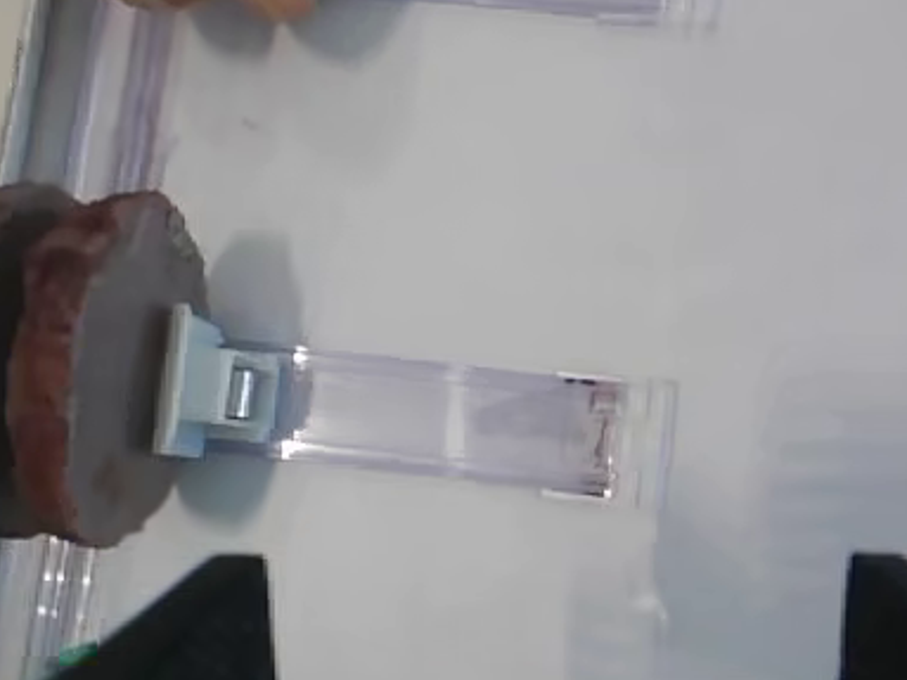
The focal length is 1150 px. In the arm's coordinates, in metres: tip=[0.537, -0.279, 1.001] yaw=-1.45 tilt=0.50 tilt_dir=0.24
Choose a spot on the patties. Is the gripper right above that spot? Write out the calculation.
Patties: at (31, 363)
Going straight down, the gripper lands at: (597, 562)
Gap right in the image ≈ -0.119 m
Gap up in the image ≈ 0.045 m
Image right, in the arm's axes = (cos(yaw), sin(yaw)) = (cos(-1.45), sin(-1.45)) = (0.121, -0.993)
Image up, in the arm's axes = (-sin(yaw), cos(yaw)) = (0.993, 0.121)
Move = gap right * image right + gap up * image up = -0.119 * (0.121, -0.993) + 0.045 * (0.993, 0.121) = (0.030, 0.124) m
New position = tip + move = (0.537, -0.279) + (0.030, 0.124) = (0.567, -0.155) m
Distance to move = sqrt(0.030^2 + 0.124^2) = 0.128 m
Lined up (within 0.02 m)? 0.128 >= 0.02, so no
